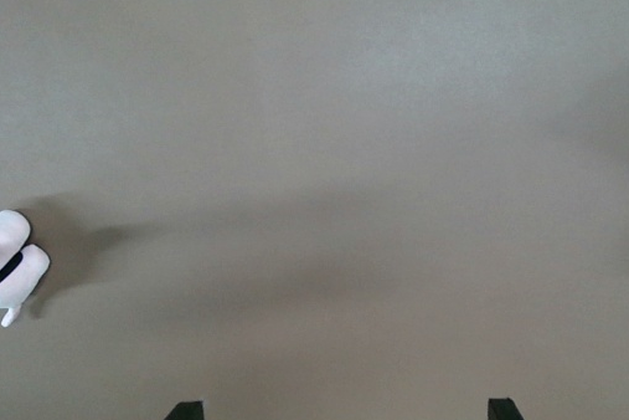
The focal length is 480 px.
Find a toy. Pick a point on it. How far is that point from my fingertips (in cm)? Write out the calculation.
Where the fingertips would meet: at (347, 406), depth ≈ 16.4 cm
Toy: at (13, 267), depth ≈ 58.5 cm
Forward = object depth - fingertip depth = 58.5 - 16.4 = 42.1 cm
Right of the fingertips ≈ -44.0 cm
Down from the fingertips ≈ -1.6 cm
Straight-line distance = √(forward² + right² + down²) = √(42.1² + (-44.0)² + (-1.6)²) = 60.9 cm
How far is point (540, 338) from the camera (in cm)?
66.6
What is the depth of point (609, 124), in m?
0.599
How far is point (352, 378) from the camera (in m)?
0.677
